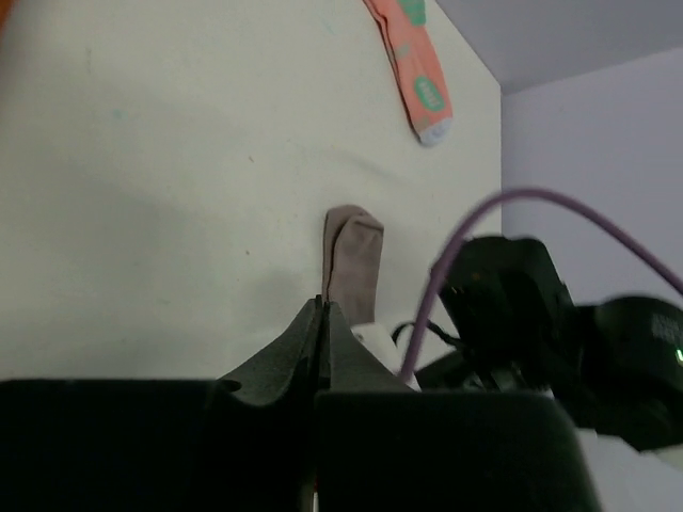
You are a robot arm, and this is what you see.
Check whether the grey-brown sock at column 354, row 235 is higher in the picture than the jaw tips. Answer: Yes.
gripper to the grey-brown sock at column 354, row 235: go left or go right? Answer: That's right.
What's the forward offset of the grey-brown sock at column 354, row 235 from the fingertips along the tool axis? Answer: About 0.206 metres.
